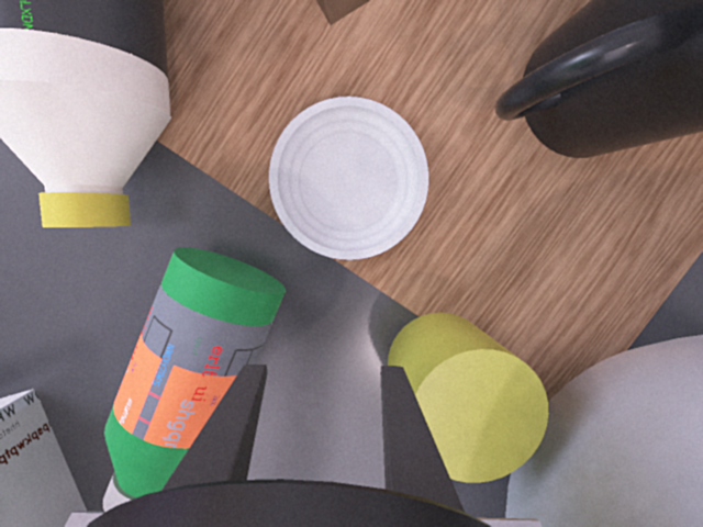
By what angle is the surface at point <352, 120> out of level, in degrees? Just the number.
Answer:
44
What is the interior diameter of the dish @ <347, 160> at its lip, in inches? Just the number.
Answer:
2.7
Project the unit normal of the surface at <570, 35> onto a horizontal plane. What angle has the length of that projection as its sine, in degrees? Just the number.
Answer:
90
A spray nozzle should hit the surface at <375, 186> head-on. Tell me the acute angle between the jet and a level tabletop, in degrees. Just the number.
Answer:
90
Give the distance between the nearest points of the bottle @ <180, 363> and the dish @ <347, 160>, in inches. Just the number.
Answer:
0.9
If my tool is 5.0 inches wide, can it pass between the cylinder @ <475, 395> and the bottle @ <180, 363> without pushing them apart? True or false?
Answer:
false
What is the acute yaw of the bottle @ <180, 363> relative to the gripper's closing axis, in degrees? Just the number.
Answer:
67
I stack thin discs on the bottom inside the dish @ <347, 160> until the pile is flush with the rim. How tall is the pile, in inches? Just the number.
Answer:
0.4
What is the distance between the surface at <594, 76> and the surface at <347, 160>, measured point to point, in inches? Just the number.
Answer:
4.2
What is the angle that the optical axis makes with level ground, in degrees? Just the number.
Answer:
82
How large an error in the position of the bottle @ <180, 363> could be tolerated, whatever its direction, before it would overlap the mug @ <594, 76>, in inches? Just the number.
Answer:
4.6
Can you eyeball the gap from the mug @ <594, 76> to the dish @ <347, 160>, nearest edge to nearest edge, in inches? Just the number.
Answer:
1.4
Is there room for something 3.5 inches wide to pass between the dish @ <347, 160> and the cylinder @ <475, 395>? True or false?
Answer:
false
